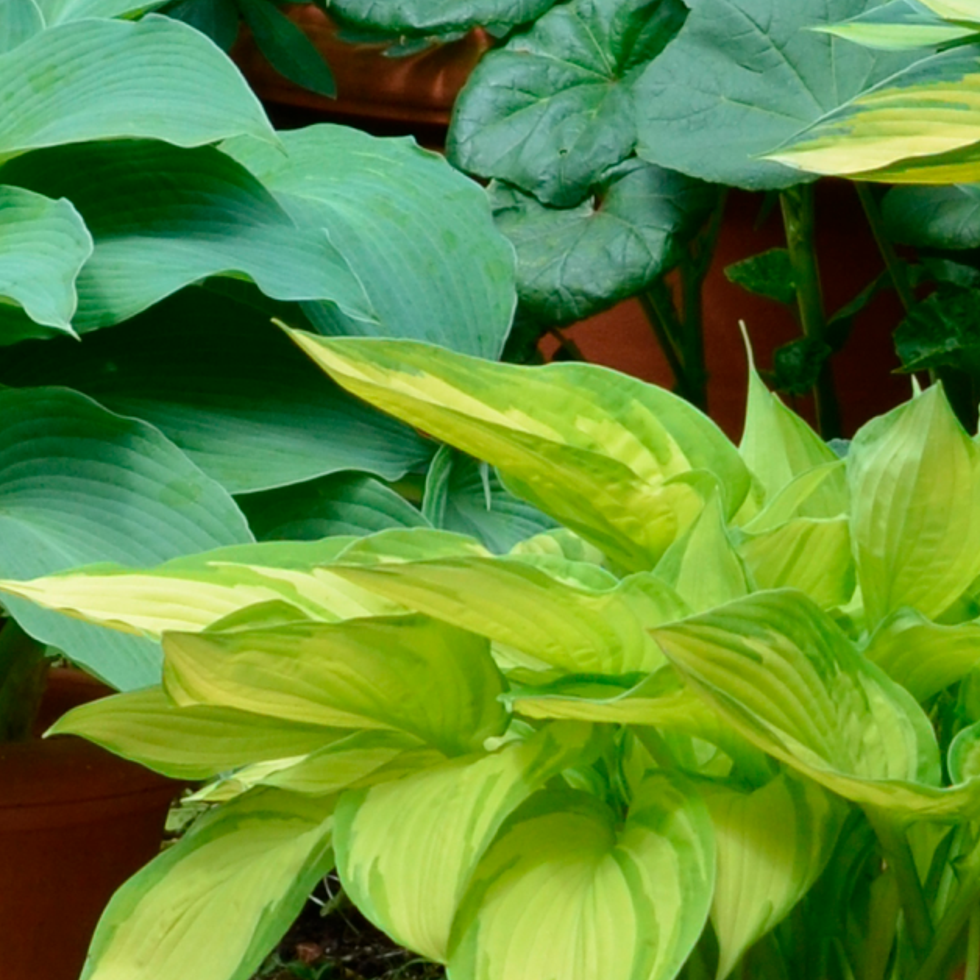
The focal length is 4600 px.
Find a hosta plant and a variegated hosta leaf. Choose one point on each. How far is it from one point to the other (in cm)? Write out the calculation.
Hosta plant: at (826, 777), depth ≈ 157.2 cm
Variegated hosta leaf: at (557, 437), depth ≈ 165.5 cm
Difference in the image plane ≈ 15.8 cm
Depth difference = 165.5 − 157.2 = 8.3 cm
Distance = √(difference in the image plane² + depth difference²) = √(15.8² + 8.3²) = 17.8 cm
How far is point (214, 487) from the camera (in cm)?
211.4
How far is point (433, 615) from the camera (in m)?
1.606
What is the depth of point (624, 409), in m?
1.682
